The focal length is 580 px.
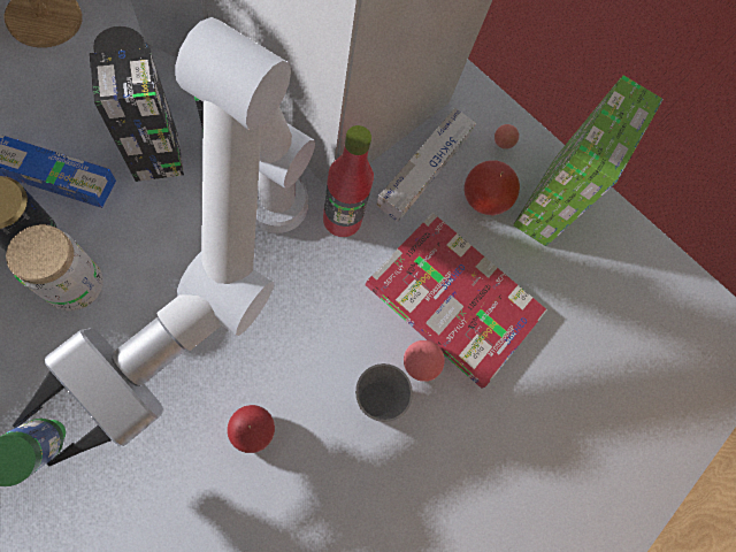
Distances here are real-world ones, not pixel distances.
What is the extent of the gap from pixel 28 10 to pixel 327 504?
2.907 ft

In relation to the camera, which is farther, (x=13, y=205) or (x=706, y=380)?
(x=706, y=380)

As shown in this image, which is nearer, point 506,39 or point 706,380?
point 706,380

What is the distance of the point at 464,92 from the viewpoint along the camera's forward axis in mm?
1002

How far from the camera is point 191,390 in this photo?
787 millimetres

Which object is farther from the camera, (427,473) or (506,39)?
(506,39)

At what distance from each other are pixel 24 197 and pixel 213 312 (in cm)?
32.8

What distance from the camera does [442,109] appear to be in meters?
0.98

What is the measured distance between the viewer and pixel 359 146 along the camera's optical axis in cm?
67.6

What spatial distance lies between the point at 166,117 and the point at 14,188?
0.21m

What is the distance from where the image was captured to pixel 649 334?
0.90m

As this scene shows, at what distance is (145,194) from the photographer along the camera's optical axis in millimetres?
870

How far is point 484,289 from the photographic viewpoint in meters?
0.87

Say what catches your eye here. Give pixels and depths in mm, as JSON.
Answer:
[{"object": "jar", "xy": [54, 267], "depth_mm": 692}, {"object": "box", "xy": [136, 112], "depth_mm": 723}, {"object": "bottle", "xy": [349, 184], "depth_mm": 742}]

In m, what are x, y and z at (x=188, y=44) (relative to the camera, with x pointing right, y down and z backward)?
(-0.154, -0.198, -0.499)

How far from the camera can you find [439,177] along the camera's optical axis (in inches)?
37.07

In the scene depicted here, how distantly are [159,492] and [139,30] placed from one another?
72.2 cm

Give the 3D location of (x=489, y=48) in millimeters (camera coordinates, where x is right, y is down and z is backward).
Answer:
(409, -767, -1973)
